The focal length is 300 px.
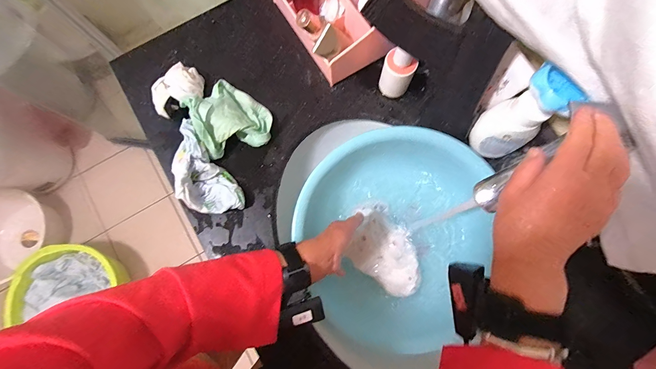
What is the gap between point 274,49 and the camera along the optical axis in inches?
21.75

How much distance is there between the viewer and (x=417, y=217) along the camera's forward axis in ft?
1.81

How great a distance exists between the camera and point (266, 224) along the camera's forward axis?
0.48 m

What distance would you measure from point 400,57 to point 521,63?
0.518 ft

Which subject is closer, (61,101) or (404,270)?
(404,270)

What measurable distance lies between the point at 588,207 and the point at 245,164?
44.1 centimetres

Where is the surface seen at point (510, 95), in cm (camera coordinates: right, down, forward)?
(25.4, -12.4, 41.3)

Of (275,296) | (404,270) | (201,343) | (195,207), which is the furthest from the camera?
(404,270)

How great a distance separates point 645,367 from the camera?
0.40 metres

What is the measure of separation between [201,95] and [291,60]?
0.566ft

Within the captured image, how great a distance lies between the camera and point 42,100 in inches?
48.92

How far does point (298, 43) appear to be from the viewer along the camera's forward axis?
542 mm

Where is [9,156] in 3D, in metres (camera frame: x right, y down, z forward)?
(-1.315, -0.117, 1.227)

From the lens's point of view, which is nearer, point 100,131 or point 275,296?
point 275,296

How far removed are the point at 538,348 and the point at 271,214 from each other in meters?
0.37

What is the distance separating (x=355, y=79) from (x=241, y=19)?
0.25m

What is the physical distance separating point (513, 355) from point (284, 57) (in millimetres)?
538

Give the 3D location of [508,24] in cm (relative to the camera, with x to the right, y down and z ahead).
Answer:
(18.7, -16.6, 30.8)

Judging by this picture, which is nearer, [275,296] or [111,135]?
[275,296]

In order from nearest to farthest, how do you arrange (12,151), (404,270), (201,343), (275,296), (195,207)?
(201,343) < (275,296) < (195,207) < (404,270) < (12,151)

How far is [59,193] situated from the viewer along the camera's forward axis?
4.403 feet

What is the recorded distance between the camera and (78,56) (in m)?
1.42

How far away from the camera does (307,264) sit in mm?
369
